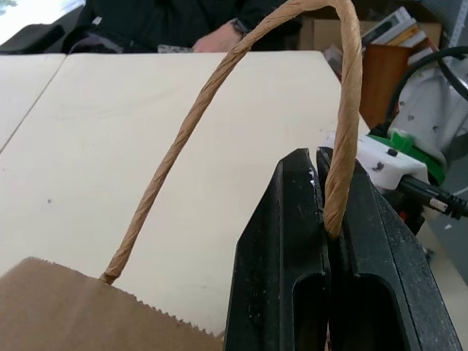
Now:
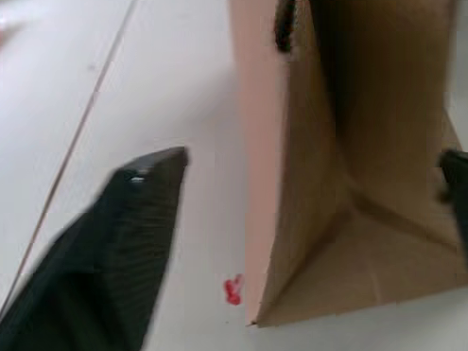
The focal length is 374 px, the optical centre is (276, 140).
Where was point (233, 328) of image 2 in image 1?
out of view
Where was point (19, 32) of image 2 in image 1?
out of view
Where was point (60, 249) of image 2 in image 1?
on the gripper
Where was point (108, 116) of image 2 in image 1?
out of view
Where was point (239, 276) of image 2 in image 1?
out of view
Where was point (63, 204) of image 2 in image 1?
out of view
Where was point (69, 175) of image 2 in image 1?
out of view
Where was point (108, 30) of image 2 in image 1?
out of view
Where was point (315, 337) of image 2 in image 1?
out of view
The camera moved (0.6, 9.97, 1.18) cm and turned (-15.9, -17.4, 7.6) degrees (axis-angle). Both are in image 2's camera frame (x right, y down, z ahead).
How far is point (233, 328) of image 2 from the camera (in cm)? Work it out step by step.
Match in image 1: out of view, so can't triangulate
Depth by eye ≈ 15.6 cm
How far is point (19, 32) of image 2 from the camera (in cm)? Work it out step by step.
Match in image 1: out of view, so can't triangulate
Depth by eye ≈ 42.5 cm
